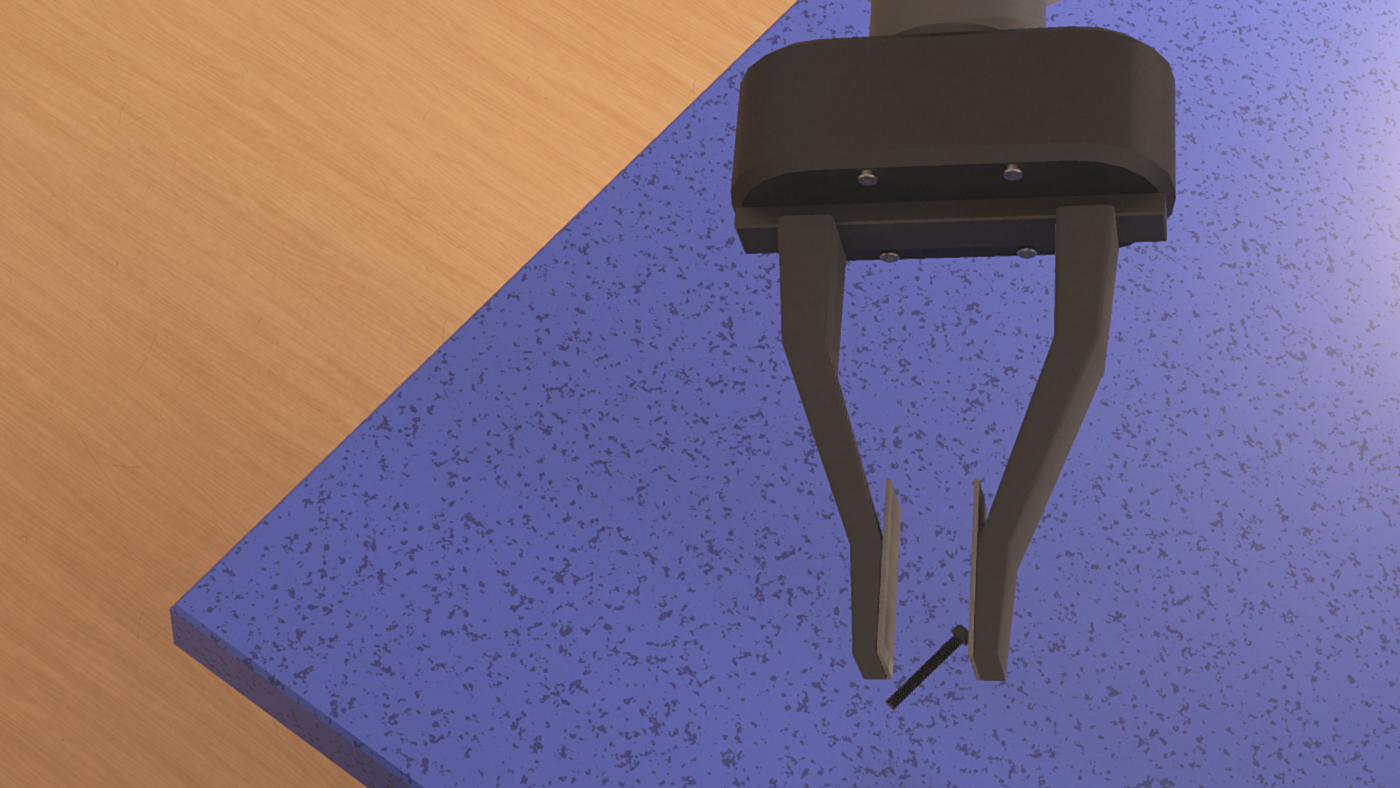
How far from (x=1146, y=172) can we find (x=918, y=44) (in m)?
0.062

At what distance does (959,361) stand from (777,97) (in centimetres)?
38.5

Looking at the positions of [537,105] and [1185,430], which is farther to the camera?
[537,105]

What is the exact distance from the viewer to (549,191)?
2.013 meters

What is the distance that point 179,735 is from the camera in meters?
1.678

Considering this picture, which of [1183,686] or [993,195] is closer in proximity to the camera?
[993,195]

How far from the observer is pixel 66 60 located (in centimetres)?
202.9

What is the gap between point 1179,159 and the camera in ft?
3.294

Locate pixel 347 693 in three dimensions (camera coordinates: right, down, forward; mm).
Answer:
(-123, 105, 808)

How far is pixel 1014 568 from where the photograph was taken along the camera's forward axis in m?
0.517

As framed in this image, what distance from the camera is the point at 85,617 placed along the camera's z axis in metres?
1.722

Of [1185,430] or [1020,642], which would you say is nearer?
[1020,642]

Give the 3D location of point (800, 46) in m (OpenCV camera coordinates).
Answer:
(0.024, -0.084, 0.558)

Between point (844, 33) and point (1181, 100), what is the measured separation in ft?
0.499

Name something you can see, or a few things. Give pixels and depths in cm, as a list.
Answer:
- bolt (929,666): 50.8 cm

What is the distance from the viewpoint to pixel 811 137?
545 mm

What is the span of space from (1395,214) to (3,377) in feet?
3.915

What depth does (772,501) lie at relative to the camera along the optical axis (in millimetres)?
876
